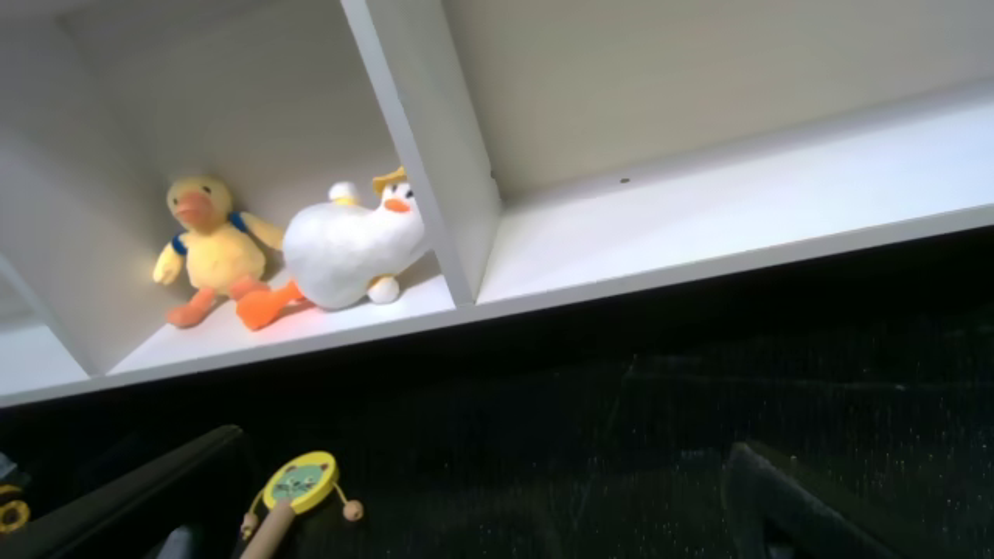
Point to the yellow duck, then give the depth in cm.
(205, 247), 44.3 centimeters
